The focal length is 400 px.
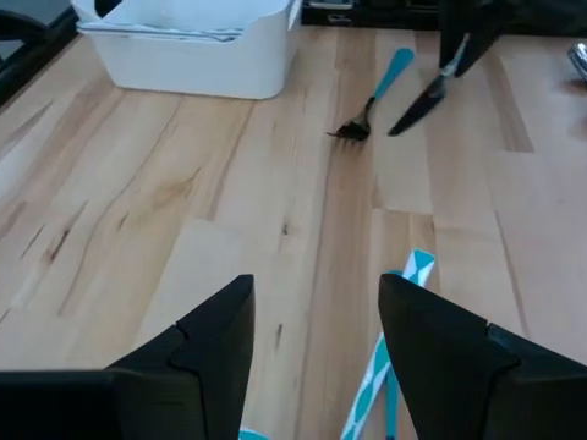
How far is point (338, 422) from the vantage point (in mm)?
196

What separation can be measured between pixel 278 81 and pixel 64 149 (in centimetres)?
20.1

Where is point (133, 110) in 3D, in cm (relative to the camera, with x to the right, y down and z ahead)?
(-15.2, -10.4, 37.2)

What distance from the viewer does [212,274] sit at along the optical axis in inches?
9.97

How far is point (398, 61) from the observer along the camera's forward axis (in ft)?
1.392

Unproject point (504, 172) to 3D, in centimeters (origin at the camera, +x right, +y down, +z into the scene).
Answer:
(16.5, -3.7, 31.4)

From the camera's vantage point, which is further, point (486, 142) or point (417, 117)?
point (417, 117)

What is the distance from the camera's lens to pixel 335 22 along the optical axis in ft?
1.571

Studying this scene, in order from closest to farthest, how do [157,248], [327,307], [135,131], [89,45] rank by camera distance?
[327,307]
[157,248]
[135,131]
[89,45]

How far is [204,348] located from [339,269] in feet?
0.645

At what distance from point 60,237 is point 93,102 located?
0.171 meters

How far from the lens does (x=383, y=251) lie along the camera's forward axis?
0.869ft

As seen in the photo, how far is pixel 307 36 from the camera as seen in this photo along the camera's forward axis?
464mm

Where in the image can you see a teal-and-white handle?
(383, 355)

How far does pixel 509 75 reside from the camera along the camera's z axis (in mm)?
405

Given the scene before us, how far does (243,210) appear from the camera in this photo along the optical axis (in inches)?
11.38

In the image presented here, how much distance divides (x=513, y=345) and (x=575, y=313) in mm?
215

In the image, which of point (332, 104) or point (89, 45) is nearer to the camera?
point (332, 104)
